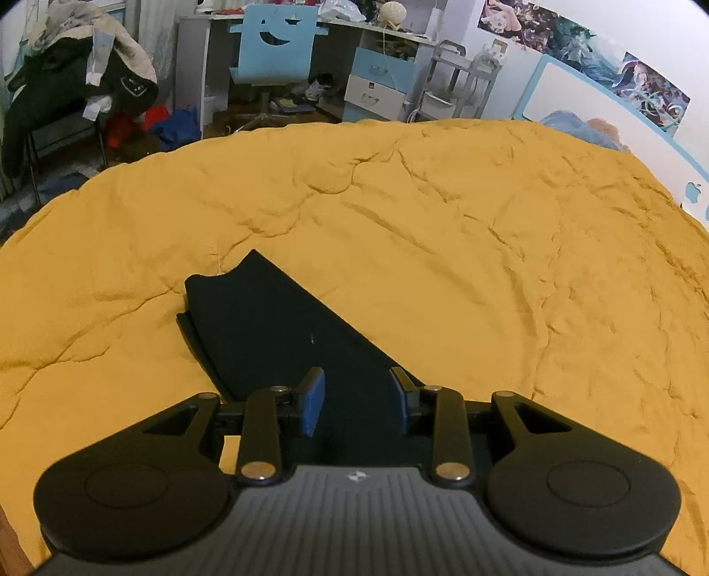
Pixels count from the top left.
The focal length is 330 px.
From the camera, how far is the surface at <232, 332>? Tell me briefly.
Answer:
Somewhere near 256 mm.
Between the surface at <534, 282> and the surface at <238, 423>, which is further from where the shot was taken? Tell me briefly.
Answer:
It's the surface at <534, 282>.
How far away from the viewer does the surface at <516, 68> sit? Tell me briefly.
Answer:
1336 mm from the camera.
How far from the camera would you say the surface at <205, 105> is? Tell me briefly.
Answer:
Approximately 1579 mm.
